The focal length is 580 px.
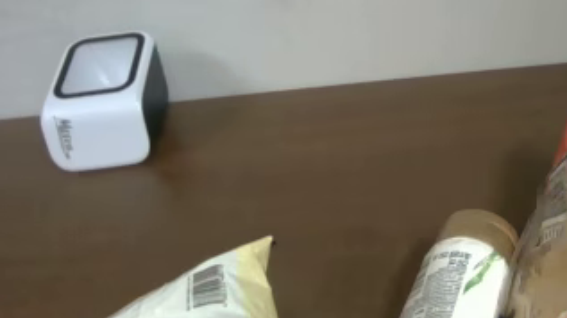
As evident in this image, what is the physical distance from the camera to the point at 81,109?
53.5 centimetres

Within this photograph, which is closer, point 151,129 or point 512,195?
point 512,195

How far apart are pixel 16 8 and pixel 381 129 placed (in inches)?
15.77

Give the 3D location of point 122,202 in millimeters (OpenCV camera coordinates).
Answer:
(-128, 35, 498)

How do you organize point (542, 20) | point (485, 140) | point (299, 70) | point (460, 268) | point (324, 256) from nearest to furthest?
point (460, 268), point (324, 256), point (485, 140), point (542, 20), point (299, 70)

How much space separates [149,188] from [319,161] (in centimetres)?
14.4

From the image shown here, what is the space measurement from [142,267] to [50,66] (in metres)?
0.34

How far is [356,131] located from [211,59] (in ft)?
0.64

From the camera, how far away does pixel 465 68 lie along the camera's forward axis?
0.59 metres

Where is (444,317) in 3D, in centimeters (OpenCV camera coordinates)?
(7.4, 7.3, 26.0)

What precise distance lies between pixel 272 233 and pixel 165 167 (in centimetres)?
15.7

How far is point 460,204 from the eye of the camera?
407mm

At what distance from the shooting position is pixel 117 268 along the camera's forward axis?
424mm

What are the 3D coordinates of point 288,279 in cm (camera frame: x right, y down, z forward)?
(0.5, 7.7, 37.6)

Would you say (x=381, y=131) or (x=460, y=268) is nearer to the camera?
(x=460, y=268)

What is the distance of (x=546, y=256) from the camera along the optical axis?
0.26 metres

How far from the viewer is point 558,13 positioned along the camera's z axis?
54.6cm

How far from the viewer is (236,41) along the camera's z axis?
61.9 cm

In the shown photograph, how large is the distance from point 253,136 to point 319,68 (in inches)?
4.69

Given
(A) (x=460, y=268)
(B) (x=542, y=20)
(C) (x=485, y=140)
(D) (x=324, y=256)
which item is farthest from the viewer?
(B) (x=542, y=20)

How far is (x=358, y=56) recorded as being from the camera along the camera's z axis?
1.986ft

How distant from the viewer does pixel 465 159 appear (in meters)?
0.45

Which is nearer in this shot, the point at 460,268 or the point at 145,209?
the point at 460,268
